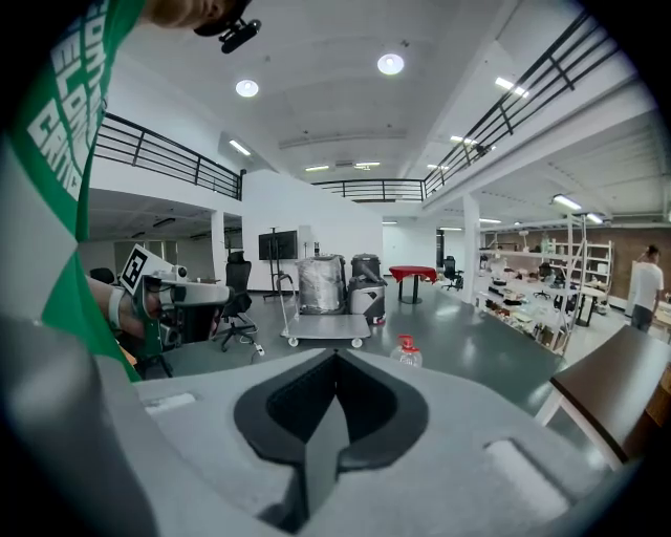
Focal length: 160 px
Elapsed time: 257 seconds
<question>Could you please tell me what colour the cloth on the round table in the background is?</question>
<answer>The cloth on the round table is red.</answer>
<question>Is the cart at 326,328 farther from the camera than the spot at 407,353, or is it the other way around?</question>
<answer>cart</answer>
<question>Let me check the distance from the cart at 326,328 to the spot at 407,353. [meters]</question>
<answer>1.15</answer>
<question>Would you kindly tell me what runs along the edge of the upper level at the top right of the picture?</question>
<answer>A black metal railing</answer>
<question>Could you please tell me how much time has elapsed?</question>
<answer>257 seconds</answer>
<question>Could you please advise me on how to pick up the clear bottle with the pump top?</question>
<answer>Grip it gently around the body and keep it upright, without pressing down on the pump.</answer>
